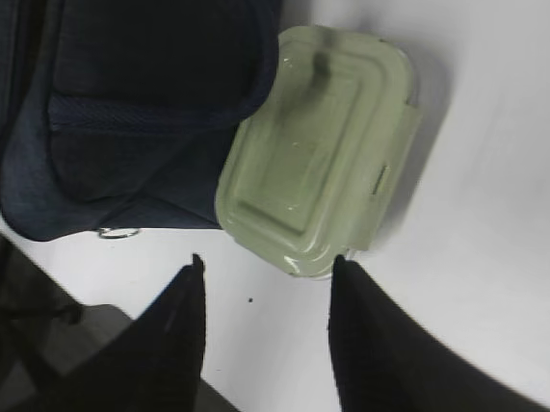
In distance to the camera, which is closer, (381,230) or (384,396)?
(384,396)

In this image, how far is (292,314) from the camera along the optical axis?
34.7 cm

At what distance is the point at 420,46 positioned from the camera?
30.7cm

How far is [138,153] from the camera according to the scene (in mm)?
257

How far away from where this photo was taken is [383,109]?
0.254 meters

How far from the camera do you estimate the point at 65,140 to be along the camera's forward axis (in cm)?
22.4

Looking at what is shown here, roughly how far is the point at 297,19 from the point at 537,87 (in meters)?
0.179

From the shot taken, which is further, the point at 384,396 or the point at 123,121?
the point at 123,121

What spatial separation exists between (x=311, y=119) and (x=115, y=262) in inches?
11.05

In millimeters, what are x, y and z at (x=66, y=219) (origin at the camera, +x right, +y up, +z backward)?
(-114, -8, -261)

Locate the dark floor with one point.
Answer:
(65, 343)

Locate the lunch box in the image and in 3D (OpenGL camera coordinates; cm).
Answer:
(317, 144), at (2.5, 3.6, -27.4)

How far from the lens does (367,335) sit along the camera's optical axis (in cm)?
8.7

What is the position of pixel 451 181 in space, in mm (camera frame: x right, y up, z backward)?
(107, 15, -290)

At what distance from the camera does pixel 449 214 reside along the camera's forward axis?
28.9 cm

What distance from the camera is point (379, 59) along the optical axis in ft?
0.852

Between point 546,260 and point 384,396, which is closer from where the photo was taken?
point 384,396

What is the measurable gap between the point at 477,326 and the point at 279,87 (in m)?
0.183

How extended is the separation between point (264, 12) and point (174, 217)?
0.514ft
